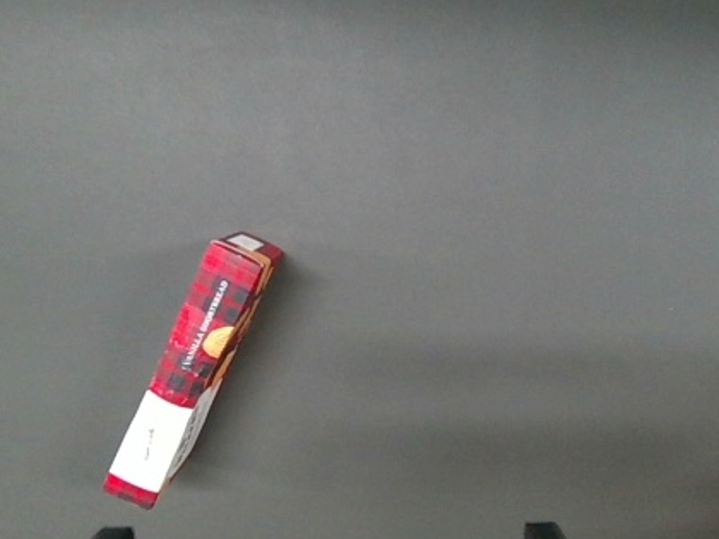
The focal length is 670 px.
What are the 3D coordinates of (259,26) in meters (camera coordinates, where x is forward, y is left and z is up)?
(0.539, 0.079, 0.191)

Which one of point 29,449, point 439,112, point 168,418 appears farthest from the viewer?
point 29,449

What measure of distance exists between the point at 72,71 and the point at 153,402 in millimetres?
272

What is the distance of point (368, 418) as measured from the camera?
0.576 metres

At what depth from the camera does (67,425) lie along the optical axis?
0.578 m

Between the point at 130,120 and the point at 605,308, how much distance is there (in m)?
0.423

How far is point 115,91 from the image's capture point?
1.789 ft

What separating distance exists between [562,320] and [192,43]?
0.378 m

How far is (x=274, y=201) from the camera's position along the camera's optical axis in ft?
1.816

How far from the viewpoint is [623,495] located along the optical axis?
582 mm

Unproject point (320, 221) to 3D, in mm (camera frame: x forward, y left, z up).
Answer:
(556, 32, 39)

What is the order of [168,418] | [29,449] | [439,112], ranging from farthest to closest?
[29,449], [439,112], [168,418]

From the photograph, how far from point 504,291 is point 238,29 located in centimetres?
30.1

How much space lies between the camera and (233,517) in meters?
0.588

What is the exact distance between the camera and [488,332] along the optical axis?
56.4 centimetres

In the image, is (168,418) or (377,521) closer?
(168,418)

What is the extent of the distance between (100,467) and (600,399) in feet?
1.484

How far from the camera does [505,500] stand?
0.584 meters

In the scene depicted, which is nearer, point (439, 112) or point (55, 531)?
point (439, 112)

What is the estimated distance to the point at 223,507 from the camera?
587mm

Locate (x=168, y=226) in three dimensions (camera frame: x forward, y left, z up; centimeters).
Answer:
(55.5, 15.7, 3.5)

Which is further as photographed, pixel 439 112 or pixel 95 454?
pixel 95 454

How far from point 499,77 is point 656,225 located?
179 millimetres
